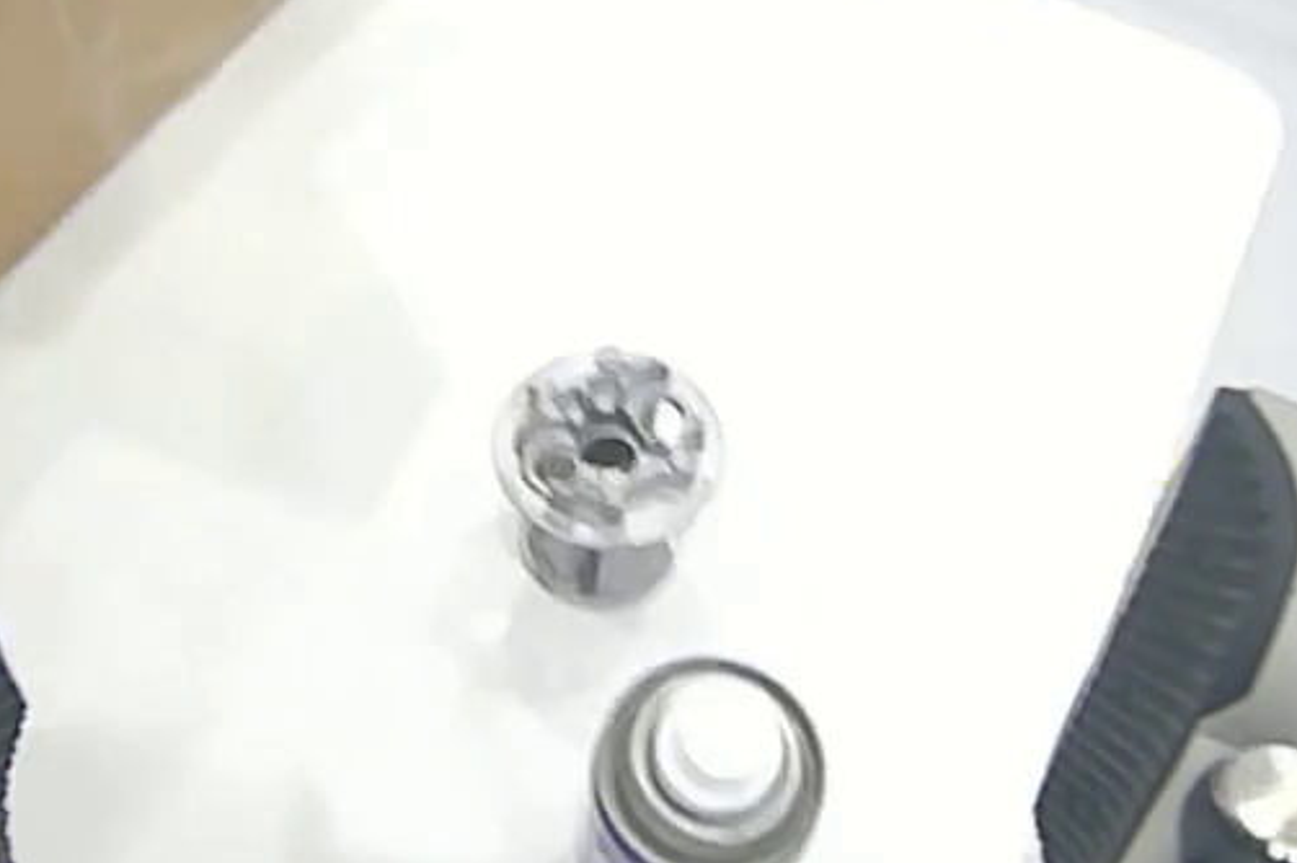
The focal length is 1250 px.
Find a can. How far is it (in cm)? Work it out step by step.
Pixel: (709, 750)
Edge pixels: (591, 797), (813, 829)
Size in pixels = sqrt((813 - 591)^2 + (829 - 797)^2) = 224 px
True size ≈ 4.1 cm
Distance = focal length * true size / size in pixels = 1250 * 4.1 / 224 = 22.9 cm
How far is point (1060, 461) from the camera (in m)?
0.369
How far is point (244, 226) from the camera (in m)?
0.410
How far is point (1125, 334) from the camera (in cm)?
39.3
